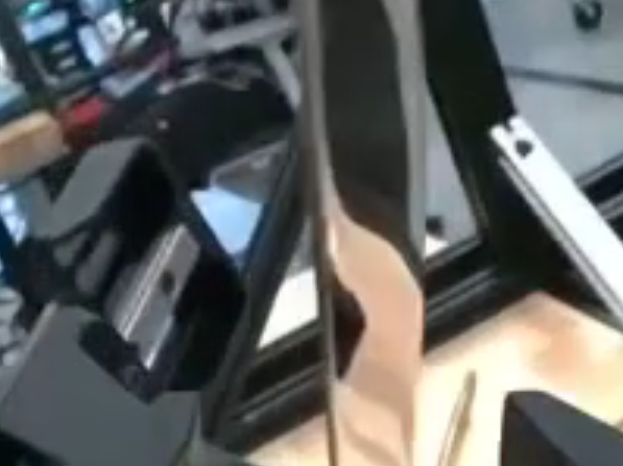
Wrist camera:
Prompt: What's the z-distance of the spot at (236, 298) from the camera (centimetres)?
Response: 24.6 centimetres

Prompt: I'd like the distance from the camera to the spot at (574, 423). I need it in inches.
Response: 3.8 inches

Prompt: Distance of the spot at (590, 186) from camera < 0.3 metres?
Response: Nope

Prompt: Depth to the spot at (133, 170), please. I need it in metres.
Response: 0.215 metres

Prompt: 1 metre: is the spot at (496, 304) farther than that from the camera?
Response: Nope

